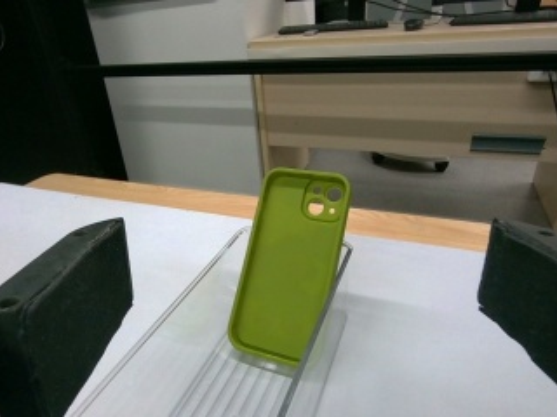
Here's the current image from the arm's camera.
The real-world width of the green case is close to 0.08 m.
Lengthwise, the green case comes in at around 0.15 m.
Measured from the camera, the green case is 0.31 m away.
